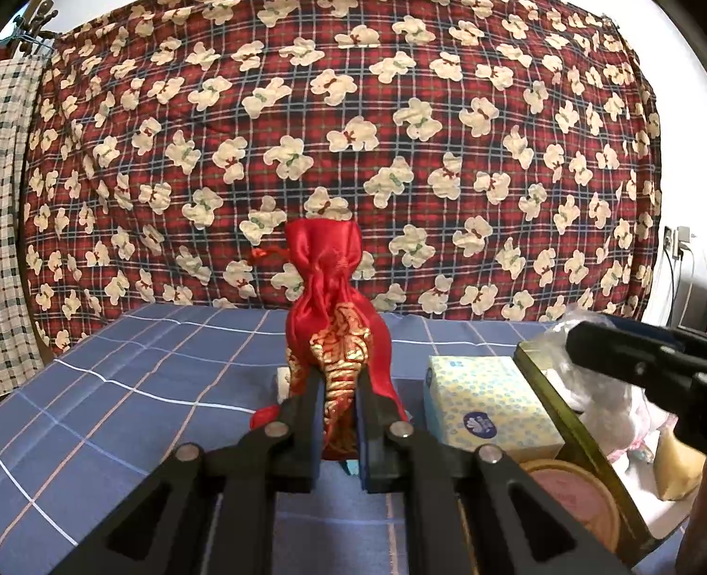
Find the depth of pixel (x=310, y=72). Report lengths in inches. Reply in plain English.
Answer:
The distance between the lens and pixel (x=310, y=72) is 14.6 in.
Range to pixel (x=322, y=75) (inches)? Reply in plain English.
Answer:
Relative to the camera, pixel (x=322, y=75) sits at a depth of 14.6 in.
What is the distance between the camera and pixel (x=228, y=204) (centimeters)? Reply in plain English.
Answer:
Relative to the camera, pixel (x=228, y=204) sits at a depth of 42.4 cm.
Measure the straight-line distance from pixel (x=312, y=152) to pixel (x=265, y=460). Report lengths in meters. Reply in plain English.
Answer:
distance from pixel (x=312, y=152) to pixel (x=265, y=460) is roughly 0.421 m
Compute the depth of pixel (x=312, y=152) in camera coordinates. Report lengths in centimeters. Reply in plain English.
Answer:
From where the picture was taken, pixel (x=312, y=152) is about 40.0 cm away.
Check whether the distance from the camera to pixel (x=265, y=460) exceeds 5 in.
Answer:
no
